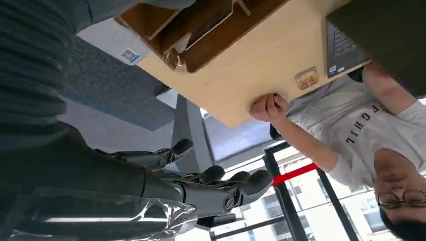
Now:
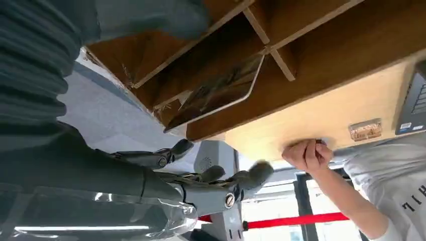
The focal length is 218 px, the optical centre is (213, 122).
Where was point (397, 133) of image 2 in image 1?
[329, 76]
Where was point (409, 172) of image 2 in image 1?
[346, 114]
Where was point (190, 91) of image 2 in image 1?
[189, 34]
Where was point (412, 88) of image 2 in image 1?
[328, 35]
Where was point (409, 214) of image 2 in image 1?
[351, 145]
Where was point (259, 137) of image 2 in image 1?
[229, 99]
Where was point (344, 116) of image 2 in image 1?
[290, 68]
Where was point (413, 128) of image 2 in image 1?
[338, 70]
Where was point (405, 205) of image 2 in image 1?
[347, 139]
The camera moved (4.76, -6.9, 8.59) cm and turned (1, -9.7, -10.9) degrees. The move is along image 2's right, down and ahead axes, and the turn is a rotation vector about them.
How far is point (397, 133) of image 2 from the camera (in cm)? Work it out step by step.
Same point in image 1: (329, 76)
Lens distortion: small
Without the rotation = (329, 76) rotated by (-1, 9.7, 10.9) degrees = (388, 104)
Disparity in y = 104 - 133 = -29 px
Pixels from centre = 104 - 122 = -18 px
Depth = (focal length × move down - pixels from centre × move ahead) / disparity = (218 × (-6.9) - (-18) × 8.59) / (-29) = (-1504.2 - (-154.62)) / (-29) = -1349.58 / (-29) = 46.5 cm
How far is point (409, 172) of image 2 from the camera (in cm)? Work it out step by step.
Same point in image 1: (346, 114)
Lens distortion: small
Without the rotation = (346, 114) rotated by (-1, 9.7, 10.9) degrees = (402, 149)
Disparity in y = 149 - 172 = -23 px
Pixels from centre = 149 - 122 = 27 px
Depth = (focal length × move down - pixels from centre × move ahead) / disparity = (218 × (-6.9) - 27 × 8.59) / (-23) = (-1504.2 - 231.93) / (-23) = -1736.13 / (-23) = 75.5 cm
